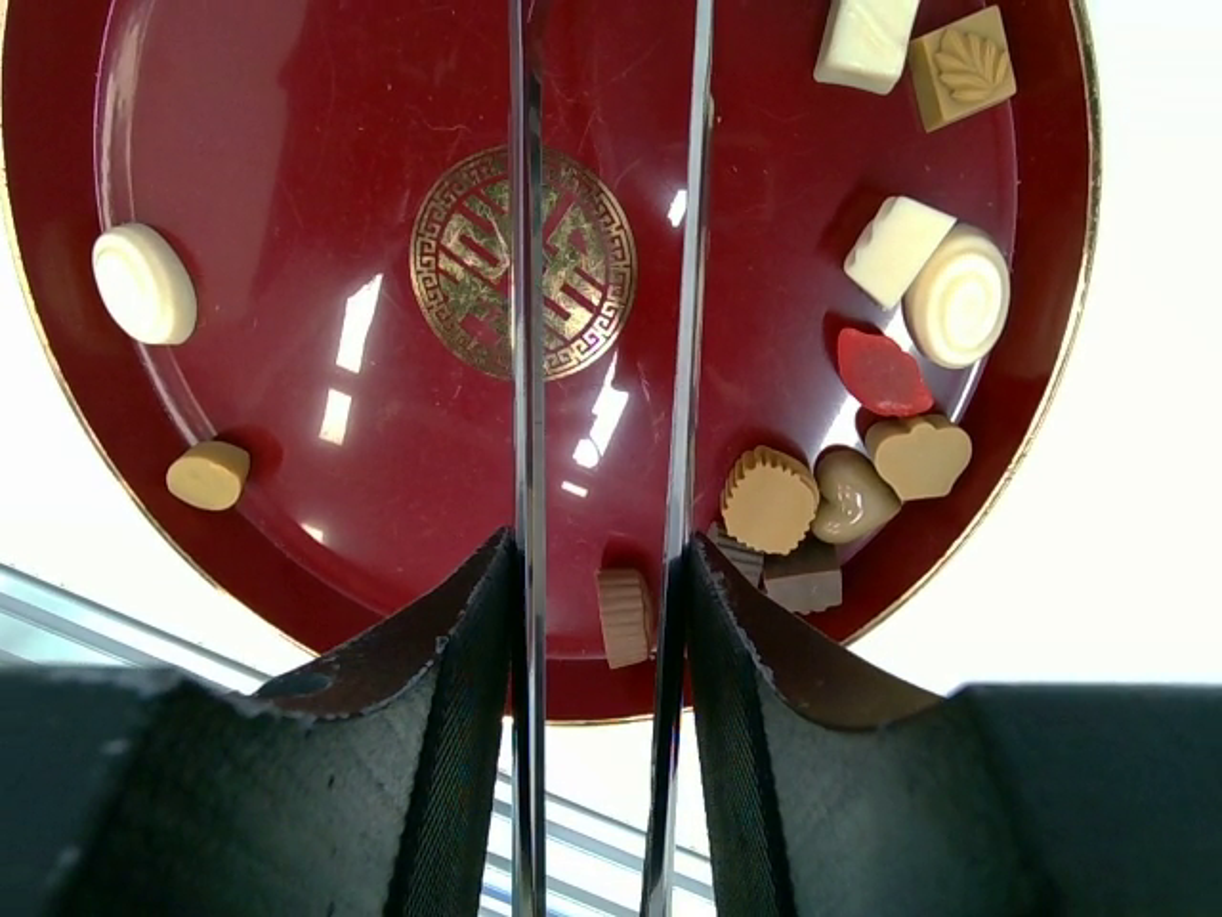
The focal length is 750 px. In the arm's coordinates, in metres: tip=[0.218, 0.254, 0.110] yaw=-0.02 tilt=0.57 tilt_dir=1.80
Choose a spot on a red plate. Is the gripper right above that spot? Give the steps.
Red plate: pixel (308, 144)
Where the gripper would land: (650, 422)
Gap right in the picture ≈ -0.105 m
Gap up in the picture ≈ 0.082 m
Picture right, in the arm's axes = (cos(yaw), sin(yaw)) = (cos(-0.02), sin(-0.02)) = (1.000, -0.020)
Picture up, in the arm's axes = (-sin(yaw), cos(yaw)) = (0.020, 1.000)
Move = gap right × picture right + gap up × picture up = -0.105 × (1.000, -0.020) + 0.082 × (0.020, 1.000) = (-0.103, 0.084) m
New position = tip + move = (0.218, 0.254) + (-0.103, 0.084) = (0.115, 0.338) m
Length of the move = √((-0.103)² + 0.084²) = 0.133 m
Lined up (within 0.02 m)? 0.133 ≥ 0.02, so no
